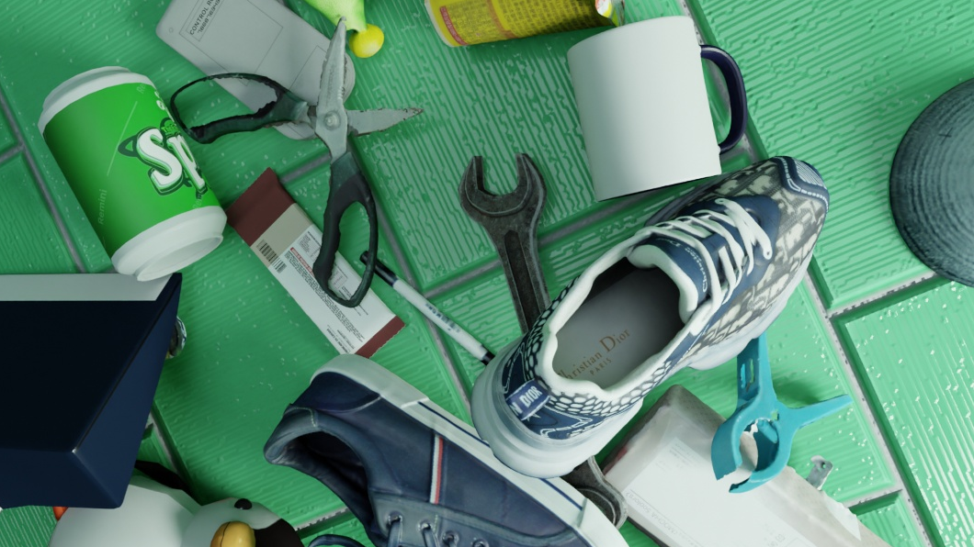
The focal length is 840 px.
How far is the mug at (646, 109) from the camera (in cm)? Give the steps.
Edges: (579, 120), (743, 84)
Real size parallel to the image plane ~ 10.7 cm
Size in pixels = sqrt((743 - 579)**2 + (120 - 84)**2) = 168 px
Distance = focal length * real size / size in pixels = 840 * 10.7 / 168 = 53.5 cm
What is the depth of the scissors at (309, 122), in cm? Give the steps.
Edges: (184, 84), (366, 295)
Real size parallel to the image plane ~ 20.1 cm
Size in pixels = sqrt((366 - 184)**2 + (295 - 84)**2) = 279 px
Distance = focal length * real size / size in pixels = 840 * 20.1 / 279 = 60.5 cm
